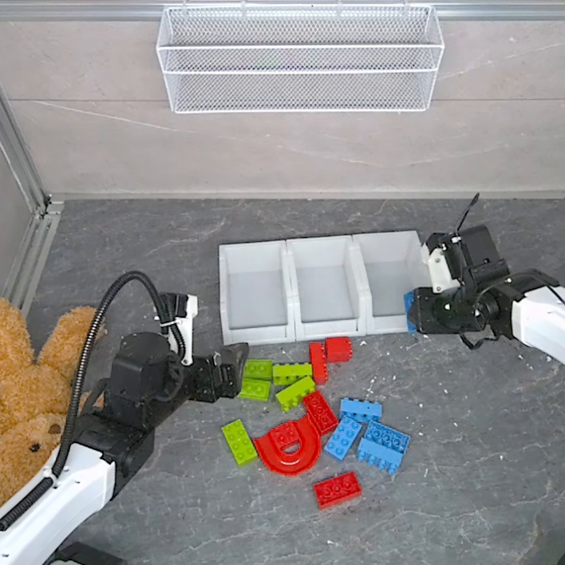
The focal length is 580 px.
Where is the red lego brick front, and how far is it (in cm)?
(343, 487), 83.5 cm
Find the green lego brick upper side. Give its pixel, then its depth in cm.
(280, 374), 94.4 cm
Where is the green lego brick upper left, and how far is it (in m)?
(263, 369), 0.975 m
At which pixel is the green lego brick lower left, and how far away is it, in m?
(251, 389), 0.945 m
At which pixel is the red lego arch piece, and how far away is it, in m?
(290, 451), 0.887 m
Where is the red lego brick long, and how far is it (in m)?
(318, 359), 0.965 m
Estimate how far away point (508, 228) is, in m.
1.185
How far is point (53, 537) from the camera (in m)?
0.513
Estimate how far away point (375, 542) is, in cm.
80.8
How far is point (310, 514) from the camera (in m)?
0.833
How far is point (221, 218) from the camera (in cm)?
120.1
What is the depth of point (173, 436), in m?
0.905
